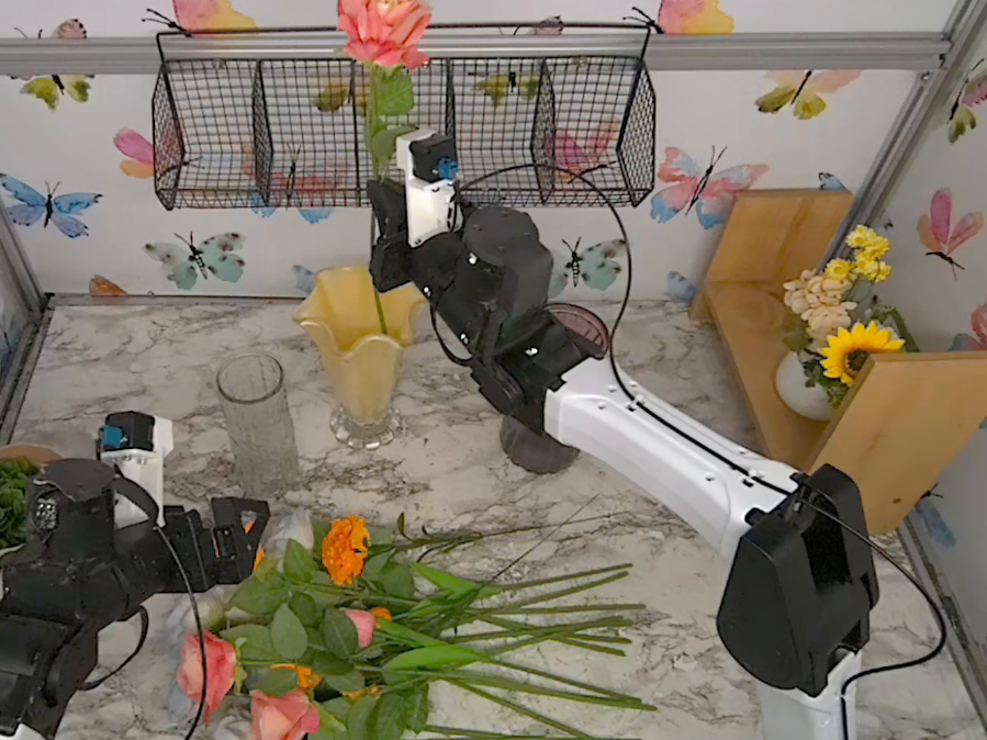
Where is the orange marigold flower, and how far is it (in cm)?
(346, 542), 88.0 cm
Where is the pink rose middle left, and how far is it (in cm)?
(211, 661), 76.6 cm
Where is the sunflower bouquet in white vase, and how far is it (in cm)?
(832, 339), 83.8 cm
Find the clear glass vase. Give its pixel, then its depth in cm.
(251, 384), 95.5 cm
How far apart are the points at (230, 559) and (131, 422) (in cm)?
13.1
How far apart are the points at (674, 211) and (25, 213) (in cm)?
90.2
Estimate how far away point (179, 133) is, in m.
1.015
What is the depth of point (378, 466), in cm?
105.5
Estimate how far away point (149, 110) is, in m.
0.898
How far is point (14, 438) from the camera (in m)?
1.080
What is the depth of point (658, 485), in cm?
57.7
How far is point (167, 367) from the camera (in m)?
1.159
